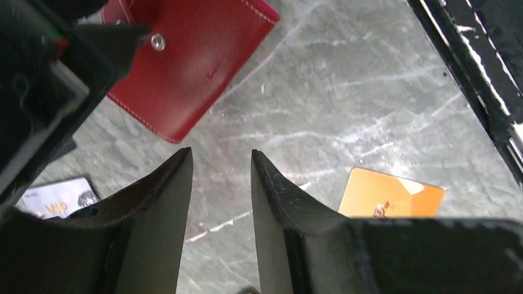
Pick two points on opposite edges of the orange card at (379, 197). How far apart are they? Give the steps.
Actual size ≈ 5.5 cm
Edges: (345, 189), (436, 212)
Apparent size = √((436 − 345)² + (212 − 189)²) = 94 px
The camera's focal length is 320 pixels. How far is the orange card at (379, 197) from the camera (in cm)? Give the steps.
Depth = focal length × actual size / apparent size = 320 × 5.5 / 94 = 18.7 cm
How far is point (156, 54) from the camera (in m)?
0.187
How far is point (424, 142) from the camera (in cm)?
18.0
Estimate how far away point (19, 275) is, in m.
0.036
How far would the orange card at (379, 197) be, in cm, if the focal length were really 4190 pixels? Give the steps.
Depth = focal length × actual size / apparent size = 4190 × 5.5 / 94 = 245.2 cm
